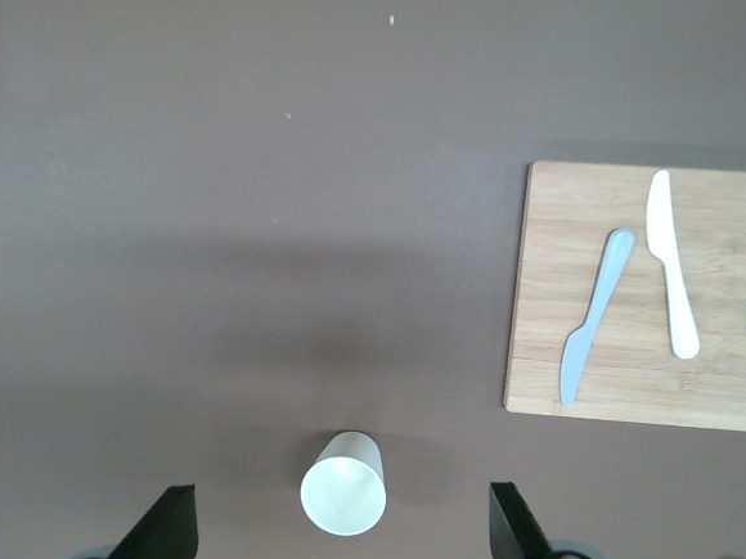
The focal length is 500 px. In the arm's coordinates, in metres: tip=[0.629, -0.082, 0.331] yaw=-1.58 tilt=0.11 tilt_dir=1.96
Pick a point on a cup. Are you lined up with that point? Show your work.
Cup: at (342, 487)
Where the gripper would land: (394, 317)
Gap right in the image: about -0.049 m
Gap up in the image: about -0.160 m
Image right, in the arm's axes = (cos(yaw), sin(yaw)) = (cos(-1.58), sin(-1.58)) = (-0.009, -1.000)
Image up, in the arm's axes = (-sin(yaw), cos(yaw)) = (1.000, -0.009)
Move = gap right * image right + gap up * image up = -0.049 * (-0.009, -1.000) + (-0.160) * (1.000, -0.009) = (-0.160, 0.050) m
Target = tip + move = (0.629, -0.082) + (-0.160, 0.050) = (0.469, -0.032) m
Length of the move = sqrt((-0.160)^2 + 0.050^2) = 0.168 m
Lined up (within 0.02 m)? 0.168 >= 0.02, so no
